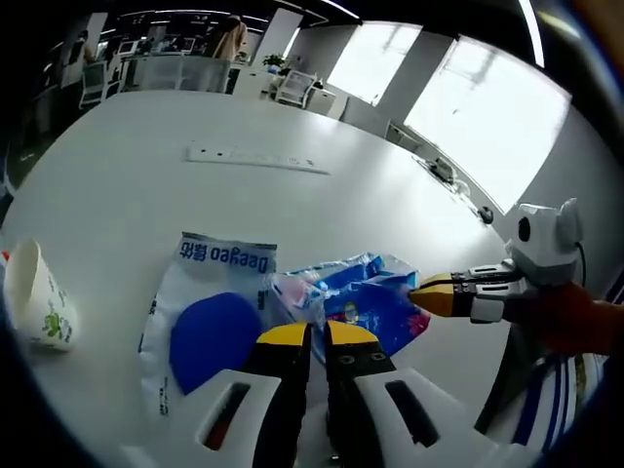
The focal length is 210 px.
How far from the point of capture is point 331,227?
1.012ft

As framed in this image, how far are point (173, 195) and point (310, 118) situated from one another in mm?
715

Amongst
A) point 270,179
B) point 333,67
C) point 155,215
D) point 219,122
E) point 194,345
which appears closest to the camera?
point 194,345

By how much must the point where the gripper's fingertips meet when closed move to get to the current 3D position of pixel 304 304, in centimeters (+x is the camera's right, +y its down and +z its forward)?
(-0.6, -0.4, 0.1)

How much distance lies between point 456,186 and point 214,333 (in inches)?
69.74

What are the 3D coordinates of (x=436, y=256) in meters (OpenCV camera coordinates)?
(0.258, 0.054, 0.394)

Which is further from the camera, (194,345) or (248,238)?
(248,238)

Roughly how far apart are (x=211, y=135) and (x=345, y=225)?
33.5cm

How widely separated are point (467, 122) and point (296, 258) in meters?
2.65

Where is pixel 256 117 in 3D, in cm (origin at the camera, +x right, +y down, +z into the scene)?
(-18.5, -34.8, 53.7)

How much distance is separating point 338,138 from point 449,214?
52.5 cm

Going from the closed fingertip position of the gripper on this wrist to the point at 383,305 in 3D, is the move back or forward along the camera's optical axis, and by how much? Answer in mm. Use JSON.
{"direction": "forward", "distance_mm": 41}

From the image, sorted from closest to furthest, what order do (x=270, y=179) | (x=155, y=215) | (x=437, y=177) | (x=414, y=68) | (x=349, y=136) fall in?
(x=155, y=215), (x=270, y=179), (x=349, y=136), (x=437, y=177), (x=414, y=68)

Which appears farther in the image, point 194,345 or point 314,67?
point 314,67

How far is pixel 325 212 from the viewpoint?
1.081 feet

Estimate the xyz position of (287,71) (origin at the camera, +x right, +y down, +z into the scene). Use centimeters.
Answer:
(-46.9, -245.3, 242.0)

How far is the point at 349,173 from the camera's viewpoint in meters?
0.49

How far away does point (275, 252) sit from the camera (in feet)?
0.67

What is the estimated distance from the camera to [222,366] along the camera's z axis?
0.12m

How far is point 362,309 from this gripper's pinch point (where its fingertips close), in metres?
0.05

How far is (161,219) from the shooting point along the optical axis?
187 mm

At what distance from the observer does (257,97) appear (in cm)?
246.3

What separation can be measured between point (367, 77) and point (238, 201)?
3816mm

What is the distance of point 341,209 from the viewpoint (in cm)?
35.6

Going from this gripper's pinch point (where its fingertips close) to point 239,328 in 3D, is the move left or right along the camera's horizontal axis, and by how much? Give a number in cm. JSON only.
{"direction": "left", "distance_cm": 6.2}

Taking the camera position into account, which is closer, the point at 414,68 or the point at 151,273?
the point at 151,273

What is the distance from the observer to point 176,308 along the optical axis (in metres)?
0.13
